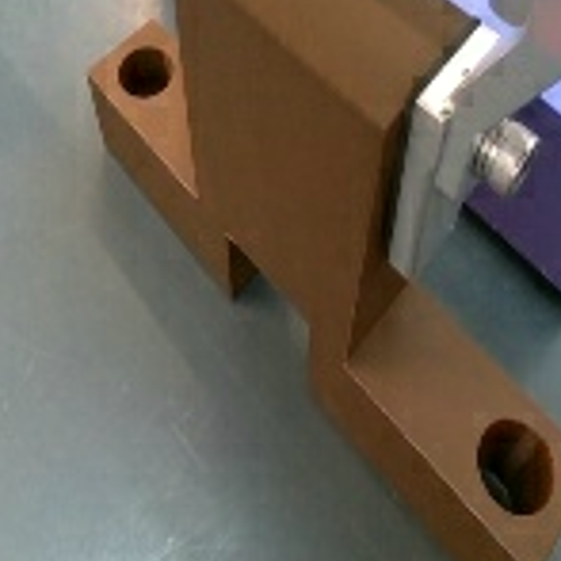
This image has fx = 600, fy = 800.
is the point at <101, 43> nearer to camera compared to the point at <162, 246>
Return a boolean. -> false
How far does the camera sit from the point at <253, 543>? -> 17.5 cm.
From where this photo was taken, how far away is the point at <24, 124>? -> 23.3 cm or so.
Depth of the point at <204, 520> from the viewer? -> Roughly 17.7 cm from the viewpoint.
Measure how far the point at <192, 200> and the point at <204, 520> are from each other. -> I get 7.5 cm.
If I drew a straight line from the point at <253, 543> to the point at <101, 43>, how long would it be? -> Estimated: 16.9 cm.
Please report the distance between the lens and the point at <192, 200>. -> The point at <192, 200> sits about 19.3 cm away.
